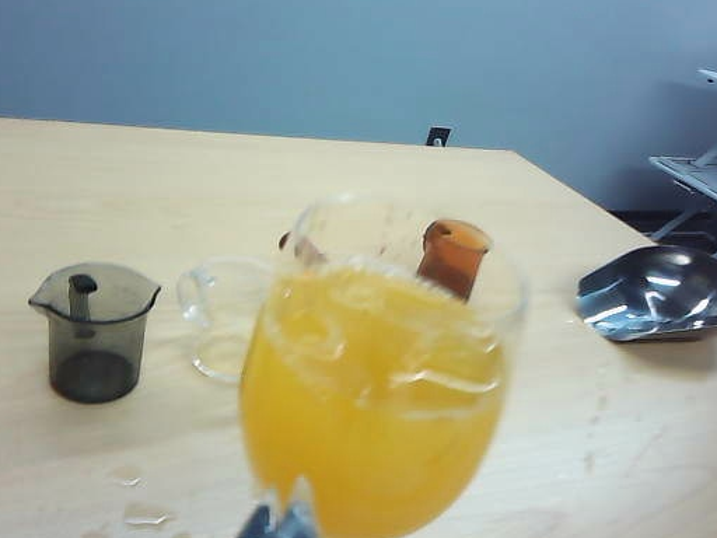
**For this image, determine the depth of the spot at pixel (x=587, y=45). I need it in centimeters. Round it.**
248

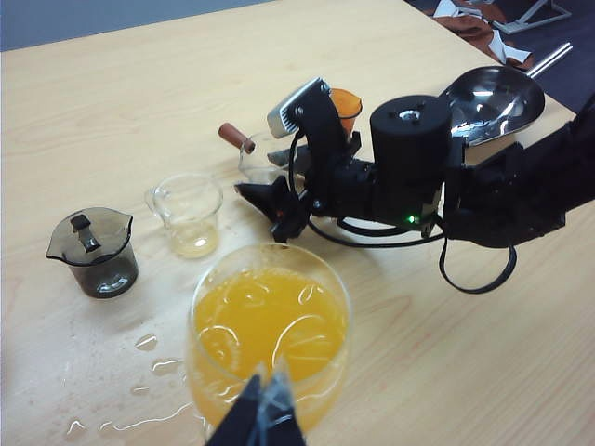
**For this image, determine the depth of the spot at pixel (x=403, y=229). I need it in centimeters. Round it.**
40

